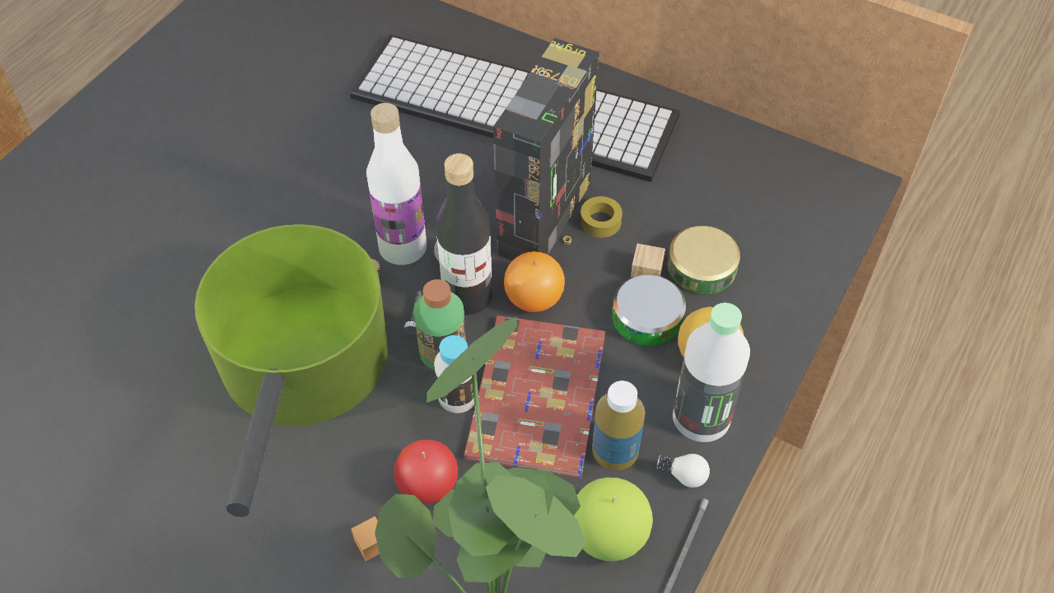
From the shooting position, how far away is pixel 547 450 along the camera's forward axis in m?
1.248

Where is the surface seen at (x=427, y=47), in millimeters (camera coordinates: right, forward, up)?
(-141, 1628, 355)

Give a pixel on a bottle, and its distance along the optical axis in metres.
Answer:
(711, 375), 1.159 metres

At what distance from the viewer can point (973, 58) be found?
2702mm

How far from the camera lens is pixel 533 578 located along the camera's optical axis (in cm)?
117.2

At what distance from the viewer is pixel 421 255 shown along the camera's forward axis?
1418mm

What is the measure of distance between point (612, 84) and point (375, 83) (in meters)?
0.331

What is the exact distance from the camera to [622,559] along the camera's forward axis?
45.57 inches

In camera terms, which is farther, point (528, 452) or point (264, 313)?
point (264, 313)

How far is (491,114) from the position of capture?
1549 millimetres

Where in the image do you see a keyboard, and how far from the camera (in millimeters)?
(491, 88), 1578 millimeters

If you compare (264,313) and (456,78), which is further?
(456,78)

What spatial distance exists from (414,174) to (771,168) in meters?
0.495

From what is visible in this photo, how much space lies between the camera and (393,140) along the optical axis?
1.261m

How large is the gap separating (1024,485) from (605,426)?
1.194 metres

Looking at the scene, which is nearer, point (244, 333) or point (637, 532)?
point (637, 532)

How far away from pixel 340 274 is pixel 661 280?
14.99 inches

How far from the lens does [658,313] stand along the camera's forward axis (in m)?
1.327

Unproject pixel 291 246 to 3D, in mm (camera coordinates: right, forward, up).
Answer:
(-273, 1327, 58)
